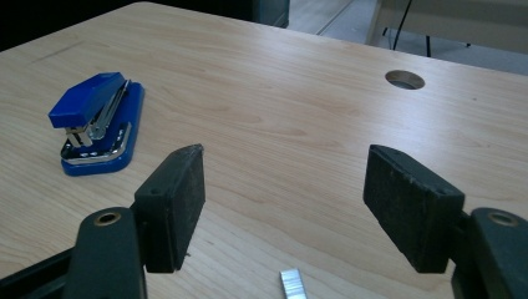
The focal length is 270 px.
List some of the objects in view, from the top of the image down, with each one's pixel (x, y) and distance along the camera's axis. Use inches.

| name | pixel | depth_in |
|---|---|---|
| blue hole punch | [100, 115] | 9.5 |
| silver metal strip | [97, 128] | 9.2 |
| silver metal strip | [69, 153] | 9.2 |

